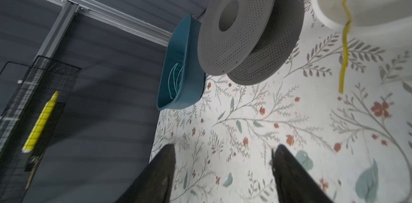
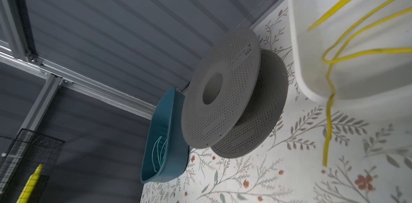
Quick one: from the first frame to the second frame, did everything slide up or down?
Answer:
down
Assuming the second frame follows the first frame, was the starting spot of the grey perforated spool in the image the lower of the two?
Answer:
no
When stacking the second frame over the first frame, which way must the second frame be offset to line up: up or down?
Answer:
up
